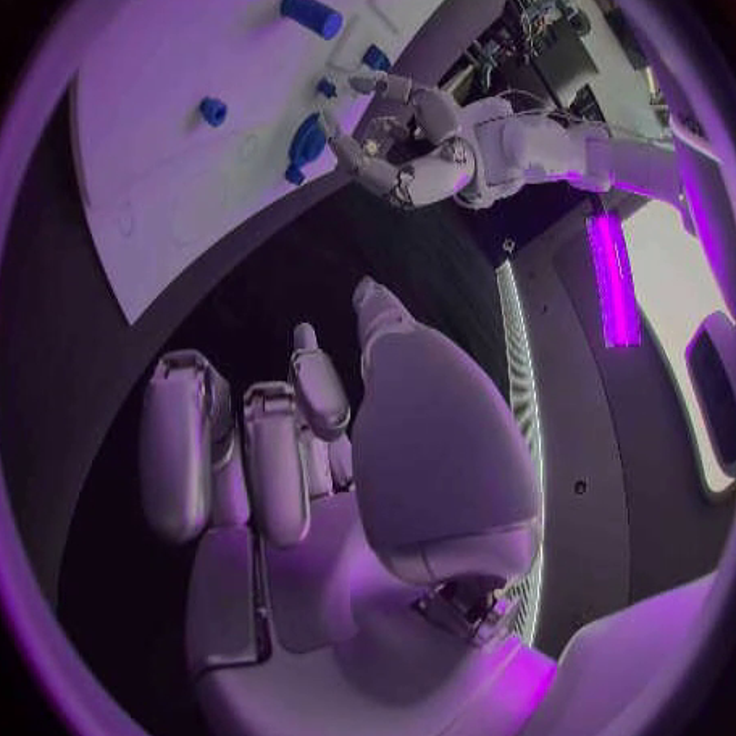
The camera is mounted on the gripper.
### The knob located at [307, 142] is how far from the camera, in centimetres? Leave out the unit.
19.7

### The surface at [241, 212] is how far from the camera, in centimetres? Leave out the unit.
20.0

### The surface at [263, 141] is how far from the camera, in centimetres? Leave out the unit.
15.0

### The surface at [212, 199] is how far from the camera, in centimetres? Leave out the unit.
14.4

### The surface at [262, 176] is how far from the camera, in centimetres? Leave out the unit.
19.0

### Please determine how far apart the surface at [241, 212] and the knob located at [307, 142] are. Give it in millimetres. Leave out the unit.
101

